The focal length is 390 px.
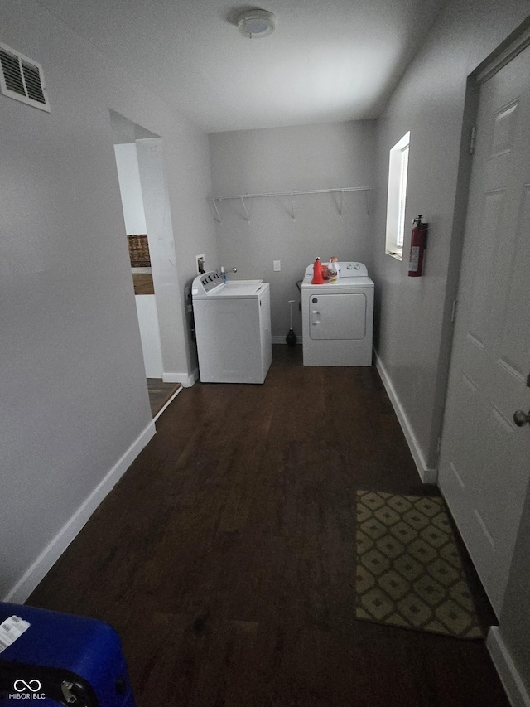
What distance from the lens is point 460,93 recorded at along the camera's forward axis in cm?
161

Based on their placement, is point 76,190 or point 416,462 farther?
point 416,462

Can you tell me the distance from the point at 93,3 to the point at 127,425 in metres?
2.12

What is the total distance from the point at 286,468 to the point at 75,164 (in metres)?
1.99

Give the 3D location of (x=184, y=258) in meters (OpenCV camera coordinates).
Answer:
(-0.71, -0.84, 3.41)

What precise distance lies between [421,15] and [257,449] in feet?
8.25

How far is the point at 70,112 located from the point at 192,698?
2456mm

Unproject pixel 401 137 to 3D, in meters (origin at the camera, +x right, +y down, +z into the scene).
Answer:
(0.98, -1.55, 2.76)

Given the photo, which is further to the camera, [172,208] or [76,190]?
[172,208]

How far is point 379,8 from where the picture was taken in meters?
1.83

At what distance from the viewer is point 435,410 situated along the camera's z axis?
1.99 meters

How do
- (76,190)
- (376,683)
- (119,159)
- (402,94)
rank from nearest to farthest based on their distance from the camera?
(376,683)
(76,190)
(402,94)
(119,159)

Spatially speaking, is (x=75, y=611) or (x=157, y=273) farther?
(x=157, y=273)

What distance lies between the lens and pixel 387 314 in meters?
3.33

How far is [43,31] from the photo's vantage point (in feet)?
5.52

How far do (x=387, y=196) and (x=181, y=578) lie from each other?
324cm

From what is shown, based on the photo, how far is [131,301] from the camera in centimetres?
246

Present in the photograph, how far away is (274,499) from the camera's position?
6.79 ft

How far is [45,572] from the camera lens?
1.68 m

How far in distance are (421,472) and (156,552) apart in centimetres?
146

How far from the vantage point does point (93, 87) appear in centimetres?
205

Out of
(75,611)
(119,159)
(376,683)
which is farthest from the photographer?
(119,159)

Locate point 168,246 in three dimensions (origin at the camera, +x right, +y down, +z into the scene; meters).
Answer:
(-0.80, -0.89, 3.20)
